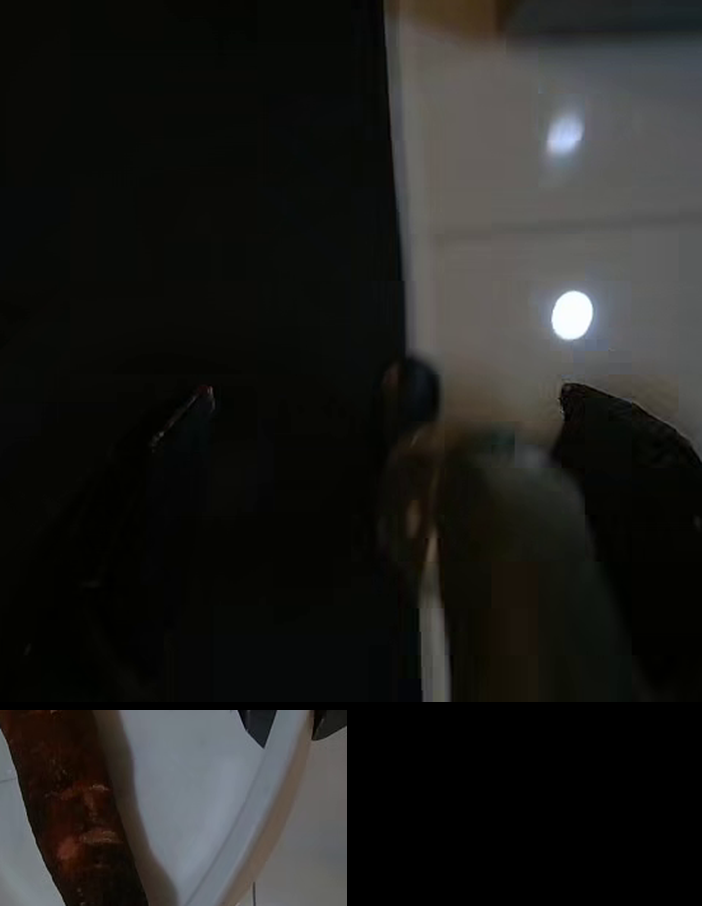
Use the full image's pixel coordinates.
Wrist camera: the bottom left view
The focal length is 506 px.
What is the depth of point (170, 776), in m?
0.127
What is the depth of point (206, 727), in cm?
12.4
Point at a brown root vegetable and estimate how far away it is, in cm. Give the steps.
Location: (68, 801)
Opposite edges: (24, 802), (109, 775)
Apparent size = sqrt((109 - 24)^2 + (802 - 775)^2) = 89 px
Actual size ≈ 2.1 cm
Depth = focal length * actual size / apparent size = 506 * 2.1 / 89 = 11.9 cm
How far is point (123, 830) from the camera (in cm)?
13.1
